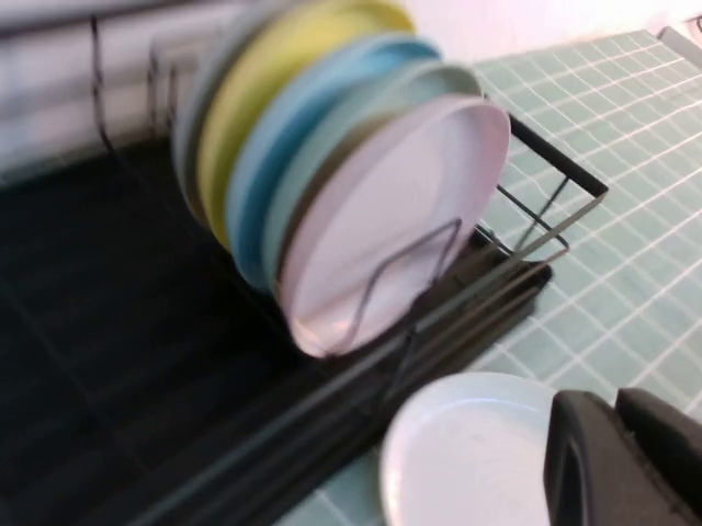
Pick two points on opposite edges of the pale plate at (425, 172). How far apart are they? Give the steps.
Real size ≈ 17.5 cm
Opposite edges: (293, 337), (489, 102)
Apparent size = √((489 - 293)² + (337 - 102)²) = 306 px
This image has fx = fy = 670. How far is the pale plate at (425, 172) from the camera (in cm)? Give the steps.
Depth = focal length · real size / apparent size = 670 · 17.5 / 306 = 38.3 cm
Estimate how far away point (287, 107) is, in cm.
36.3
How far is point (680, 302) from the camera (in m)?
0.624
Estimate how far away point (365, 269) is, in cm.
43.8
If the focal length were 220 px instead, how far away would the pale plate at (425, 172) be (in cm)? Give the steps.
Depth = focal length · real size / apparent size = 220 · 17.5 / 306 = 12.6 cm
